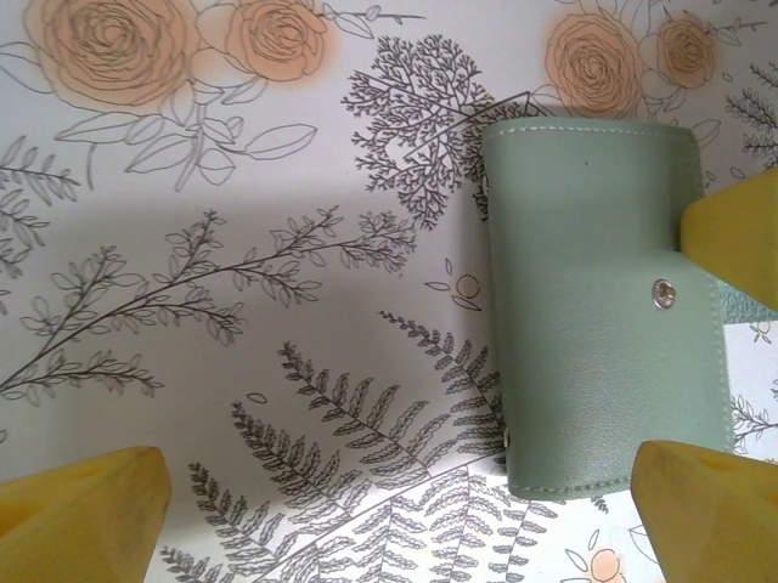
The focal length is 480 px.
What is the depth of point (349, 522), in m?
0.129
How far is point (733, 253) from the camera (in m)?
0.116
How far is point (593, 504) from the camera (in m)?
0.150
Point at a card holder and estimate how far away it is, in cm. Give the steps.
Location: (608, 304)
Opposite edges: (591, 120), (623, 490)
Size in the image = sqrt((623 - 591)^2 + (490 - 120)^2) = 371 px
True size ≈ 10.4 cm
Depth = focal length * true size / size in the image = 480 * 10.4 / 371 = 13.5 cm
